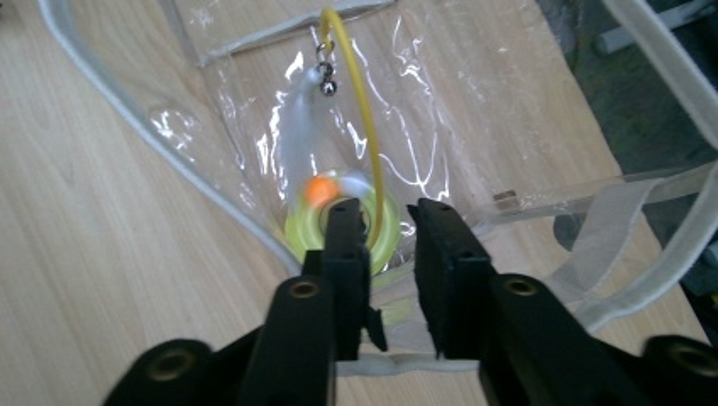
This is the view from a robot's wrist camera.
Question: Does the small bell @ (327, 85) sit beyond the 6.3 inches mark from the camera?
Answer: Yep.

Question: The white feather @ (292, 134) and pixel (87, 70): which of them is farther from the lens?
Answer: The white feather @ (292, 134).

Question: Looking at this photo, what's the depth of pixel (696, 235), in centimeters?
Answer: 13.8 centimeters.

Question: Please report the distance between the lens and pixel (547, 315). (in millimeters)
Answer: 61 millimeters.

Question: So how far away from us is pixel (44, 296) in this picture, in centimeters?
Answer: 27.0 centimeters.

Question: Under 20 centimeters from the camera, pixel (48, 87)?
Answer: Nope.

